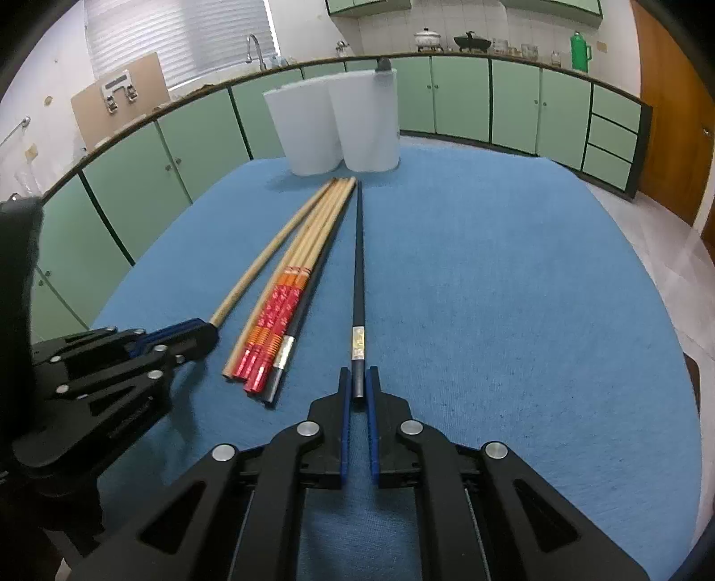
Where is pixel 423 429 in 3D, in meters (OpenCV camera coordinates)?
(0.020, 0.038, 0.076)

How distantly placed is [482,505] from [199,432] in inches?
5.48

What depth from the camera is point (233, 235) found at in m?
0.250

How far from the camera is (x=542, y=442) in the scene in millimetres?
92

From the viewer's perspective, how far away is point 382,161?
28.5 cm

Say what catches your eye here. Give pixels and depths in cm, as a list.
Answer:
- black chopstick (357, 267): 18.0 cm

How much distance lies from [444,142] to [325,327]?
2240 millimetres

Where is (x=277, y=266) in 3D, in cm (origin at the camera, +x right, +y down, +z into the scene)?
(-6.1, -2.9, 20.2)

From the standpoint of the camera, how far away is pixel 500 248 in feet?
0.585

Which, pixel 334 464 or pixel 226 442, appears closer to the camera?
pixel 334 464

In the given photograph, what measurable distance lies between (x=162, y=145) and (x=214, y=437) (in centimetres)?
142.9

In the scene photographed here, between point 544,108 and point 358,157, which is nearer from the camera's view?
point 358,157

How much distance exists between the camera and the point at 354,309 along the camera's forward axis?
0.157 m

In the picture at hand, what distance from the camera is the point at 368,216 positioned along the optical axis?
0.748 ft

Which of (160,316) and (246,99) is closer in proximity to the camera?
(160,316)

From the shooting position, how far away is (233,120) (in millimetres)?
1124

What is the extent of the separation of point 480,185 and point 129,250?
147.4 cm

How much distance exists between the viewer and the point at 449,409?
11.4 cm
